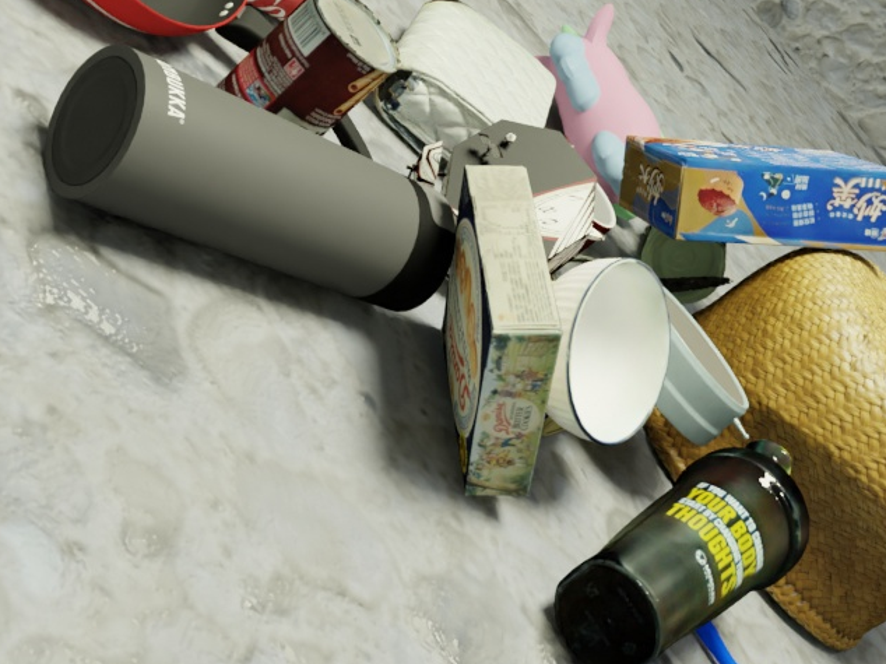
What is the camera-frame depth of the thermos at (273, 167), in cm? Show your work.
Opposite edges: (53, 110), (452, 250)
Real span across the view ≈ 23.9 cm
Span in pixels = √((452 - 53)² + (250 - 110)²) = 423 px
Focal length ≈ 1280 px
Depth = focal length × real span / span in pixels = 1280 × 23.9 / 423 = 72.3 cm
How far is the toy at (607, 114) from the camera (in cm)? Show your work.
Opposite edges: (555, 36), (618, 201)
Real span across the view ≈ 17.7 cm
Span in pixels = √((618 - 555)² + (201 - 36)²) = 177 px
Depth = focal length × real span / span in pixels = 1280 × 17.7 / 177 = 128.0 cm
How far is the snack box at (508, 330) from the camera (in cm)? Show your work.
Opposite edges: (500, 166), (500, 496)
Real span across the view ≈ 19.8 cm
Span in pixels = 496 - 166 = 330 px
Depth = focal length × real span / span in pixels = 1280 × 19.8 / 330 = 76.8 cm
